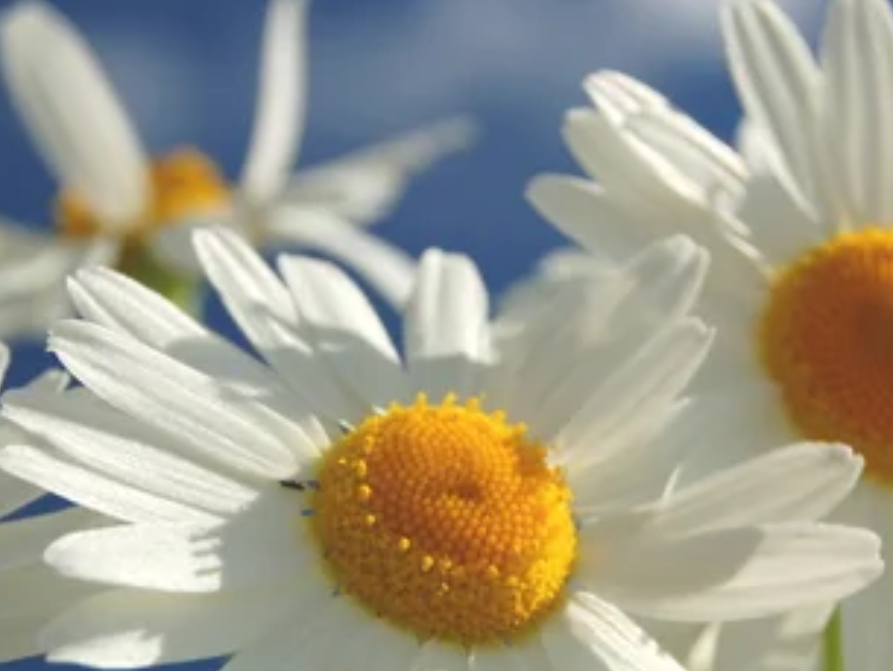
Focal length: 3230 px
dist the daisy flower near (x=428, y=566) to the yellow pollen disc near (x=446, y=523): 0.003 m
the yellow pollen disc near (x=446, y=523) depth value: 0.172 m
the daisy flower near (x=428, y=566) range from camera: 0.173 m
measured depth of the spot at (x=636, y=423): 0.173 m
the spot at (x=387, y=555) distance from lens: 0.173 m
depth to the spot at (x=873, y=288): 0.189 m
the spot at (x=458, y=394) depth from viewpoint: 0.179 m
